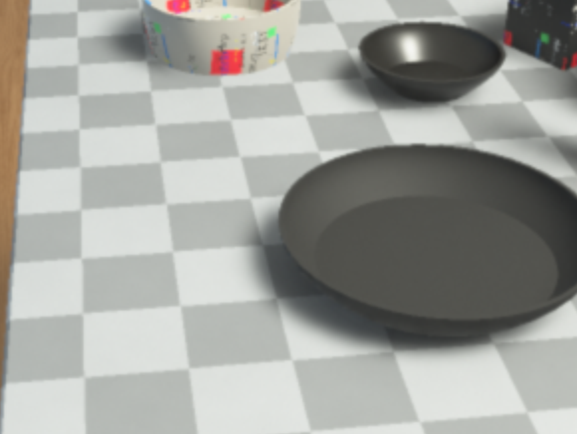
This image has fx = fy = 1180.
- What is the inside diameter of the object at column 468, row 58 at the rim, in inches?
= 3.2
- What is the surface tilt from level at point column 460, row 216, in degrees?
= 0
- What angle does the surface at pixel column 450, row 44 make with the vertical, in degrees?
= 41
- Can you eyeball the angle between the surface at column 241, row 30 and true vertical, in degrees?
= 2
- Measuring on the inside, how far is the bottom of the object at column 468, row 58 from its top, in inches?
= 0.7
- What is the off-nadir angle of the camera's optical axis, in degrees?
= 57
